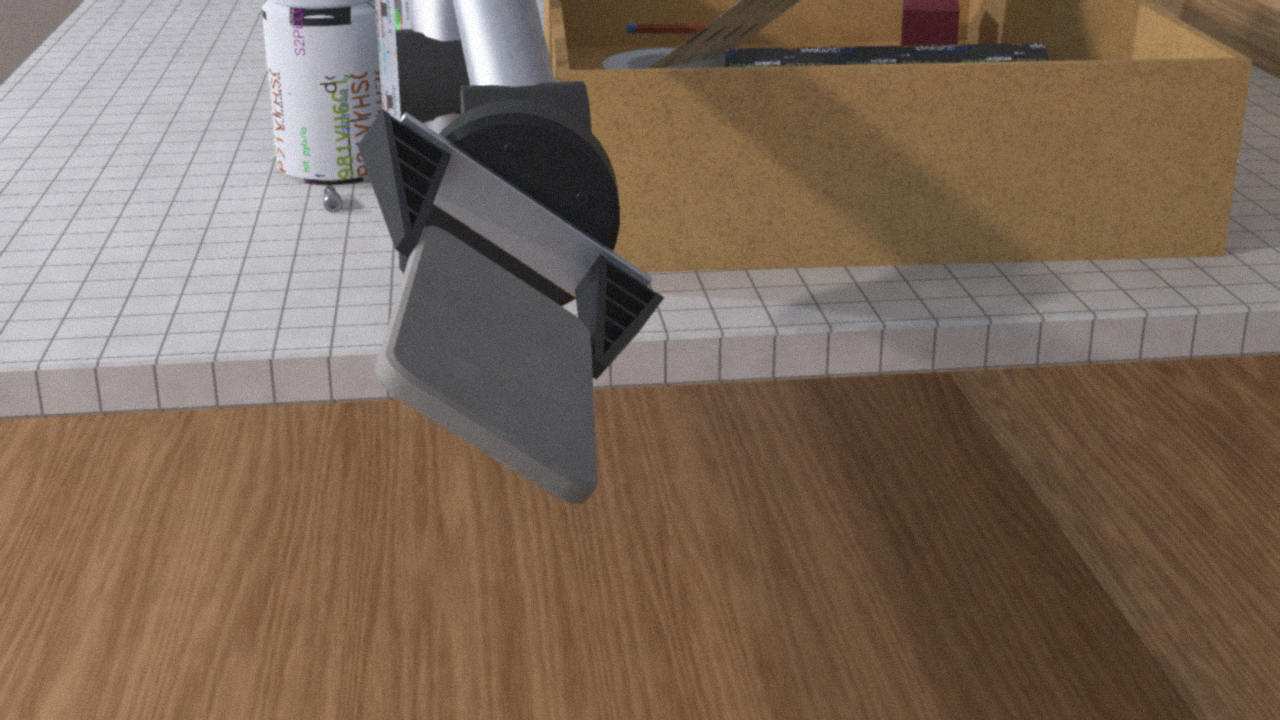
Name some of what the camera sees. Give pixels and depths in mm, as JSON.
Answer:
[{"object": "pencil", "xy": [664, 28], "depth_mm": 1234}, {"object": "bolt", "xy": [332, 200], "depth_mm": 1080}]

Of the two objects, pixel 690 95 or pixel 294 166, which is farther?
pixel 294 166

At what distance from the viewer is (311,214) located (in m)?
1.077

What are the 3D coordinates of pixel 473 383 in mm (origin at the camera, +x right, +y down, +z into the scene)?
(-46, 6, 453)

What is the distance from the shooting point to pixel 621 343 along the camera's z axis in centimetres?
57.8

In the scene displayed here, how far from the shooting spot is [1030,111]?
0.952 metres

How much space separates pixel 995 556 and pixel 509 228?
54.80 inches

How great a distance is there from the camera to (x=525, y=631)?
178.1 cm

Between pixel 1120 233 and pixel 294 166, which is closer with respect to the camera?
pixel 1120 233

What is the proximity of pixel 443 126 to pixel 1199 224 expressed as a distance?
1.484 ft

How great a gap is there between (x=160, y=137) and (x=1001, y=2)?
2.332ft

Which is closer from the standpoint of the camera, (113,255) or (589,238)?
(589,238)

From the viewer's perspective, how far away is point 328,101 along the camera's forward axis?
1107 mm

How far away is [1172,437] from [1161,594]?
6.72 inches

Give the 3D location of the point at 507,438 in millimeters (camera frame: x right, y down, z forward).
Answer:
(-35, 21, 437)

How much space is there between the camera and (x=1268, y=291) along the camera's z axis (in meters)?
0.942

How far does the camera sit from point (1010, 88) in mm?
946

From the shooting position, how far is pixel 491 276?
549mm
